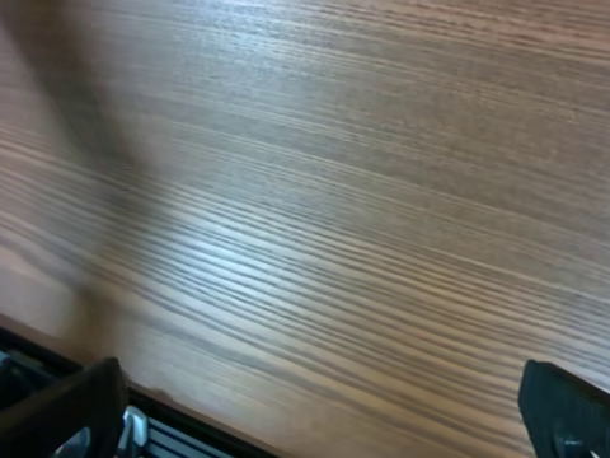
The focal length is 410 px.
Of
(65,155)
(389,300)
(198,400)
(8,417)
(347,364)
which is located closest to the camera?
(8,417)

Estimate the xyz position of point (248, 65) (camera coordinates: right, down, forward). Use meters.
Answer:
(-0.036, -0.105, 0.266)

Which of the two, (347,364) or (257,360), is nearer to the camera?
(347,364)

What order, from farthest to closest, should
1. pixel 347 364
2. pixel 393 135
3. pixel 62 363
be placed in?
pixel 62 363 → pixel 347 364 → pixel 393 135

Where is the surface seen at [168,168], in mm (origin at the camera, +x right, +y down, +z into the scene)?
(-102, -45, 316)

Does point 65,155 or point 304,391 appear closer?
point 304,391

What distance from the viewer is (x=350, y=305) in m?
0.29

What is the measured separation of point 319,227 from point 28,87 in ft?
0.89

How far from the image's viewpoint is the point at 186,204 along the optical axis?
320mm

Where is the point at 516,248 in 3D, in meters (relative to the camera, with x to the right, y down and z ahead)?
(0.124, 0.012, 0.233)

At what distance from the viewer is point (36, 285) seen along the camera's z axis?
1.403ft

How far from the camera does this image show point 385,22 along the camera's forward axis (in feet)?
0.74

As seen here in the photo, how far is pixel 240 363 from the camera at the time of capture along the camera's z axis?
1.143 ft

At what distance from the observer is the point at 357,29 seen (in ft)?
0.77

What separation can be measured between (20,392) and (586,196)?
506 mm

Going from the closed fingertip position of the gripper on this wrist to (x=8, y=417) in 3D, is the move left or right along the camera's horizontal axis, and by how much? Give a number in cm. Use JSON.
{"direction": "left", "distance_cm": 5.2}

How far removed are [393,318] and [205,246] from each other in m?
0.15

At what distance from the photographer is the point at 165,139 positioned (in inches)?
12.15

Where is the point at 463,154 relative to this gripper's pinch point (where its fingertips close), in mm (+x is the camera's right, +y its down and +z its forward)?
(85, -77, 135)

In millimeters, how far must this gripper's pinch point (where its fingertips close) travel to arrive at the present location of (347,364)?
223

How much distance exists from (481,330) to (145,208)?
0.27m

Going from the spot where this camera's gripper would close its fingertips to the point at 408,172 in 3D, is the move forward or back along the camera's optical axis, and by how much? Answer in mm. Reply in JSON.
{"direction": "forward", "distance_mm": 150}

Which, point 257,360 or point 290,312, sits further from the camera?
point 257,360

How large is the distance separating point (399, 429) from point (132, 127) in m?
0.30

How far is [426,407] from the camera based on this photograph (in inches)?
11.43

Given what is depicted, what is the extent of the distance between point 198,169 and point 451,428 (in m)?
0.26

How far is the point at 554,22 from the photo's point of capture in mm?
195
